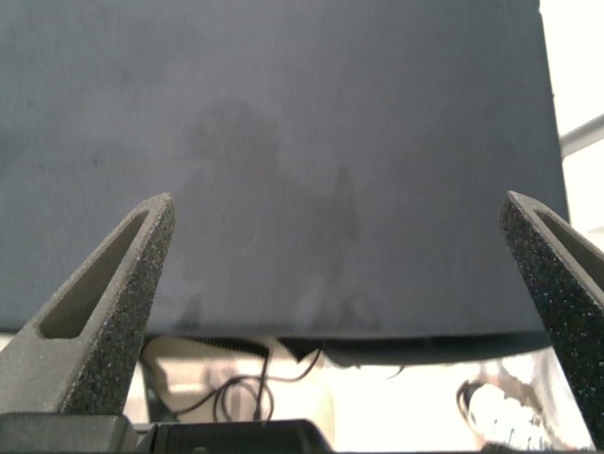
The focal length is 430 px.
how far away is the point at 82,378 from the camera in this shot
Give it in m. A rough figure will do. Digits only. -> 0.07
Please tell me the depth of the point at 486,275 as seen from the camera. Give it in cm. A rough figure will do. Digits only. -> 33
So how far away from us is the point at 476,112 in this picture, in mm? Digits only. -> 360
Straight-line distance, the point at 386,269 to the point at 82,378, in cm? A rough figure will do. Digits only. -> 26
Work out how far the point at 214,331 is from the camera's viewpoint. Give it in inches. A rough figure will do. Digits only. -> 11
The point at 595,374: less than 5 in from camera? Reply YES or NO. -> YES
